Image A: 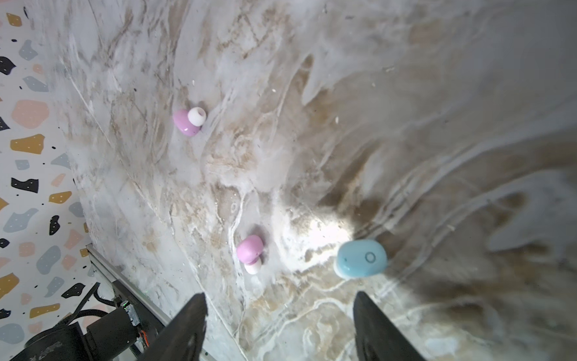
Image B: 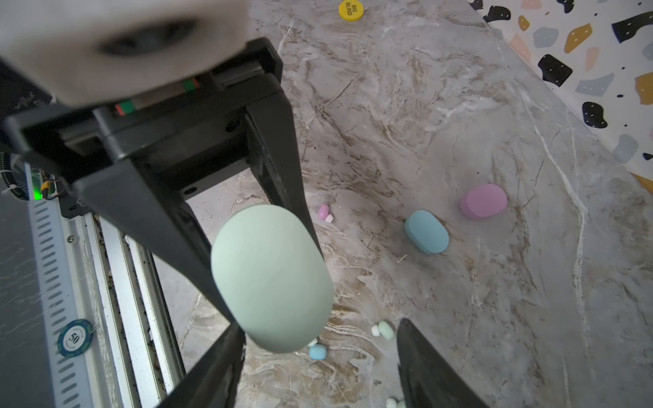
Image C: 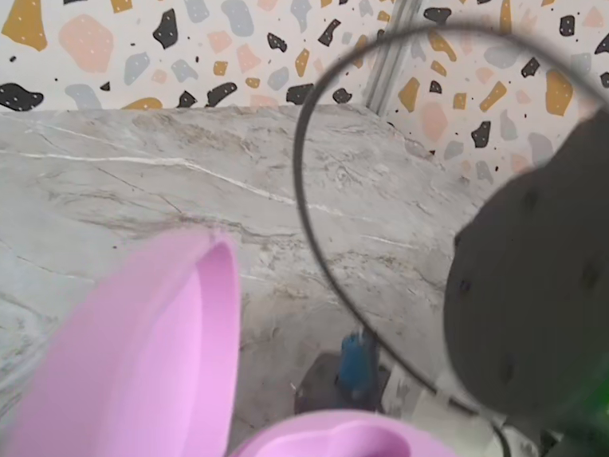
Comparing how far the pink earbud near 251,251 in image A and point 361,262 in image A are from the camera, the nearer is point 361,262 in image A.
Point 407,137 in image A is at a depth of 4 in.
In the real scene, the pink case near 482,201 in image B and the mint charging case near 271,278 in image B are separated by 13 in, point to point.
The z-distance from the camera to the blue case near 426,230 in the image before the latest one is 12 in.
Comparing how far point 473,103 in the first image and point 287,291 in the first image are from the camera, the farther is point 287,291 in the first image.
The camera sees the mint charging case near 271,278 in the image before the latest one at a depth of 4 in.
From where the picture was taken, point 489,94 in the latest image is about 32 in away.
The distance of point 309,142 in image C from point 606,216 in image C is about 24 in.
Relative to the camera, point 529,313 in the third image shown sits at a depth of 5 in.
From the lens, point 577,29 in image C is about 28 in away.
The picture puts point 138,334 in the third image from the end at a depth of 14 in.
